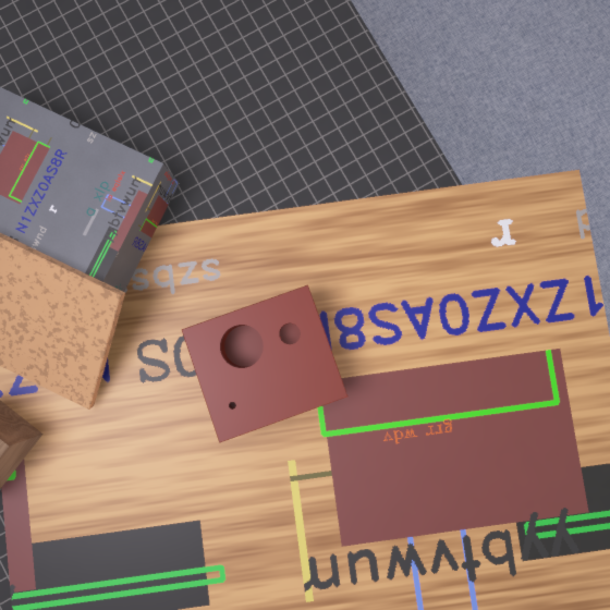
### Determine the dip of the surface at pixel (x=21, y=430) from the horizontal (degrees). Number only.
90

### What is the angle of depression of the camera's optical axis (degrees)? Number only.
86

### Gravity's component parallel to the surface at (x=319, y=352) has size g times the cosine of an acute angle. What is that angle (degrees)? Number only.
90

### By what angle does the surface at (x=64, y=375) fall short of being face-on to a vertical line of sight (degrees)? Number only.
27

